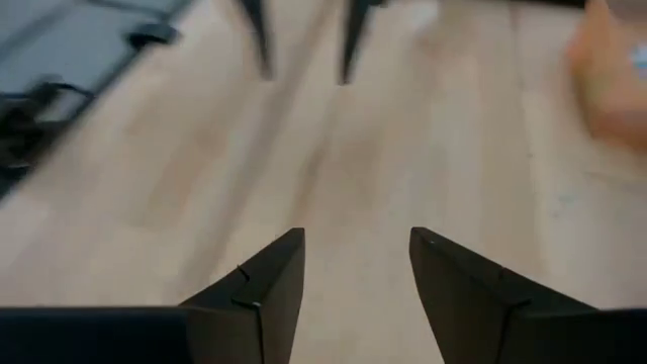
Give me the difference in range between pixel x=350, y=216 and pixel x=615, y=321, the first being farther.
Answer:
22.1 cm
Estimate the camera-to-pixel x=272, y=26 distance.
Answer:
40.3 cm
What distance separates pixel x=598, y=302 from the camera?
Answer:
22.7 cm
